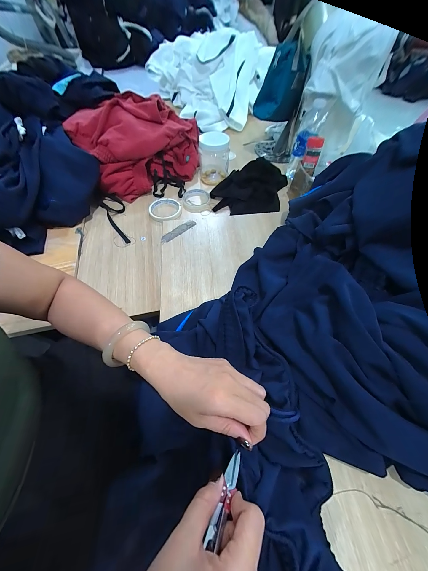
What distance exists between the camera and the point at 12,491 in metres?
0.223

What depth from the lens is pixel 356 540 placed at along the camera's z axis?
247mm

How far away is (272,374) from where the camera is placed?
303 millimetres

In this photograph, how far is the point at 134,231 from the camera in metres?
0.572

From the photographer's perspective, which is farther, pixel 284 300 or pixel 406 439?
pixel 284 300

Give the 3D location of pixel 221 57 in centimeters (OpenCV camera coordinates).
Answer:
(3.2, -100.9, 90.2)

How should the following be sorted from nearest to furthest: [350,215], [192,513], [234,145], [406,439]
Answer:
[192,513] → [406,439] → [350,215] → [234,145]

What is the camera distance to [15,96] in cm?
52.4

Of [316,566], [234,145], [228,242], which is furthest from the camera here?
[234,145]

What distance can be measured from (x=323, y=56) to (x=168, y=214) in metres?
0.552

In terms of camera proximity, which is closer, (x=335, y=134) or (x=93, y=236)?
(x=93, y=236)

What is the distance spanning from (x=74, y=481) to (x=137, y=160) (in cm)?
70.7

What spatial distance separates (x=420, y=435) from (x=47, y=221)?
0.815m

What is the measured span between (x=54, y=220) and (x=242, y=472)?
671 millimetres

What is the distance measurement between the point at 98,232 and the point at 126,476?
541mm

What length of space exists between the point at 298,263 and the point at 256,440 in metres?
0.308

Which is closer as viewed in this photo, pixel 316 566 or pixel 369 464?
pixel 316 566

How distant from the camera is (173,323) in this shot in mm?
376

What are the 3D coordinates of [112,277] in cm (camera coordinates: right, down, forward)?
(-24.6, -1.8, 49.3)

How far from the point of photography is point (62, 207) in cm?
53.5

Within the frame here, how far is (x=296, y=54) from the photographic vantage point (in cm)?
57.0

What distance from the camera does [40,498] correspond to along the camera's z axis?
23.2 centimetres

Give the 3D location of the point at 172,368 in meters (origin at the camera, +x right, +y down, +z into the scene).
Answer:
(-0.048, 0.095, 0.234)
